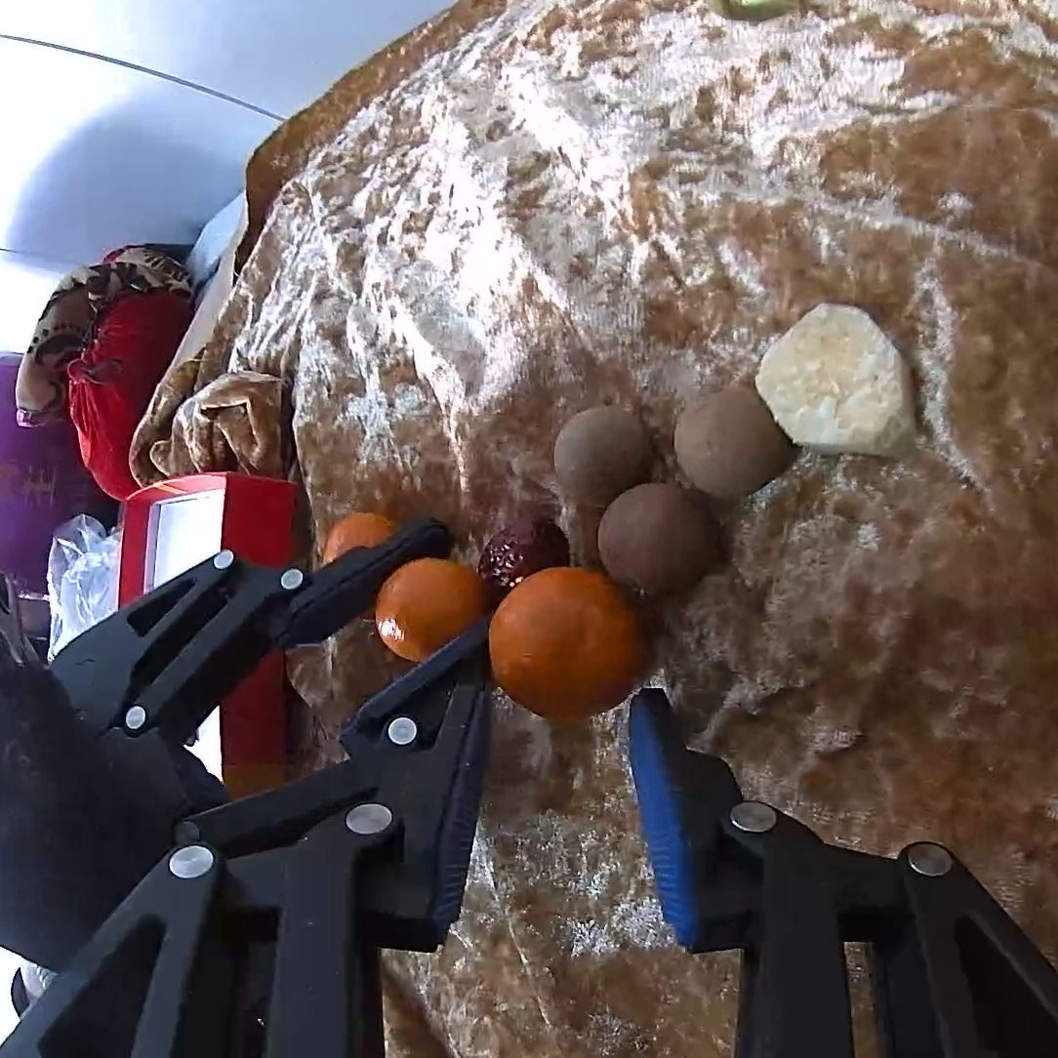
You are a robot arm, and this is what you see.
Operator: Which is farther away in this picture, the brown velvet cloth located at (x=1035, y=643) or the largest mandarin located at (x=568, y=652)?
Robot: largest mandarin
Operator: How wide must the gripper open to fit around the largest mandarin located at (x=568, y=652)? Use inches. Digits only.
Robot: 1.3
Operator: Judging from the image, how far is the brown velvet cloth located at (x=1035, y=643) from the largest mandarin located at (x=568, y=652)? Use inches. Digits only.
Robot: 3.6
